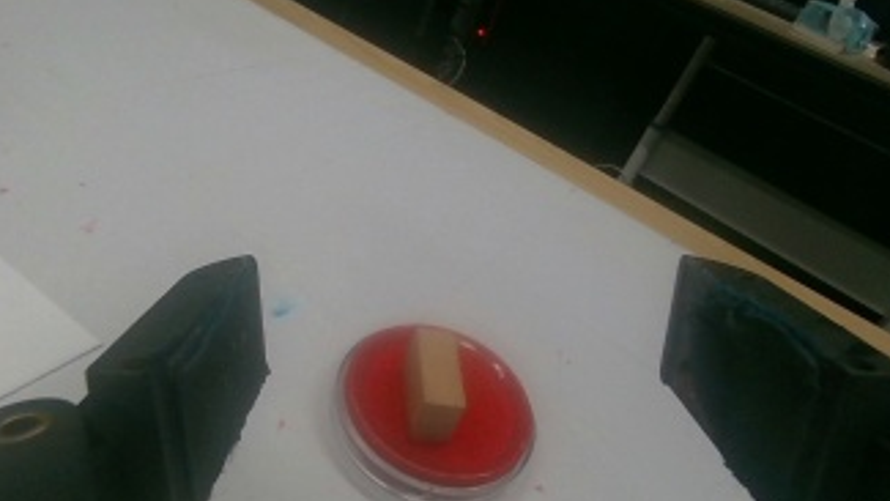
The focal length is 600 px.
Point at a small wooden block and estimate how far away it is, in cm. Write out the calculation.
Pixel: (436, 398)
Edge pixels: (435, 329), (435, 439)
Size in the image = 439 − 329 = 110 px
Actual size ≈ 3.9 cm
Distance = focal length × actual size ÷ size in the image = 600 × 3.9 ÷ 110 = 21.3 cm
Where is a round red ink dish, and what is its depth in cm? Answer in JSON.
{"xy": [450, 474], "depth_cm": 20.4}
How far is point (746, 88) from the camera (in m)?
1.45
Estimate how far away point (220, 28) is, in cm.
47.8
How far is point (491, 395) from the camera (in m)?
0.24
